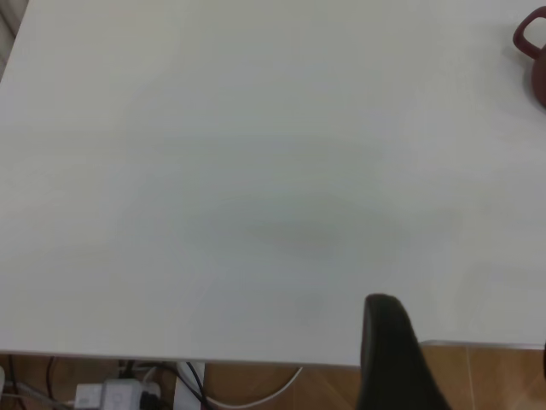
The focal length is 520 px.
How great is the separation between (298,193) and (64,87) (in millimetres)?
281

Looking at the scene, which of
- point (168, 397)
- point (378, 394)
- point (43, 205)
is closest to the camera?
point (378, 394)

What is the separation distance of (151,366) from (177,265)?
2.616ft

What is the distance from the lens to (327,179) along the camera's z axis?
1.724 ft

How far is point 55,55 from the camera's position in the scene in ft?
1.930

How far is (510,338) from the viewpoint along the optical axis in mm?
461

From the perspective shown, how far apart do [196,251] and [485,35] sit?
0.412 m

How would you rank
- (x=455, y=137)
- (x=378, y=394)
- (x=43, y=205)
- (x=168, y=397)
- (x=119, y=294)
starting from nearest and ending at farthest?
(x=378, y=394) < (x=119, y=294) < (x=43, y=205) < (x=455, y=137) < (x=168, y=397)

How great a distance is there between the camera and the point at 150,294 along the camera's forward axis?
1.557 ft

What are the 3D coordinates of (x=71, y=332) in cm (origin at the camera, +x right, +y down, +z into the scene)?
(-18.1, 10.6, 46.0)

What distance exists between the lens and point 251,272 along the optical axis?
48.4 centimetres

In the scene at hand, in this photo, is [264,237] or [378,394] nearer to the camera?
[378,394]

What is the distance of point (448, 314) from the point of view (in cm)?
46.9

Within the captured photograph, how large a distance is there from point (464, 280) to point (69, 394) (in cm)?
101.6

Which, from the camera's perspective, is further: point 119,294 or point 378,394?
point 119,294

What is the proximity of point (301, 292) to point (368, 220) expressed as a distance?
0.322ft

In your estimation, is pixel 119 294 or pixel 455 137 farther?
pixel 455 137

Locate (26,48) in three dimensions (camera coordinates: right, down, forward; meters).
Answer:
(-0.283, -0.183, 0.592)

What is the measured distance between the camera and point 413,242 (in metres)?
0.498

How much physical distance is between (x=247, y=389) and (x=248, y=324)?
0.790 meters

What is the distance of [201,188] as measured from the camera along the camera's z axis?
52.0 cm

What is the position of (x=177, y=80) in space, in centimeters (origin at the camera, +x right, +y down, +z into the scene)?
(-11.2, -14.3, 57.5)

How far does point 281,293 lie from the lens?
476 mm
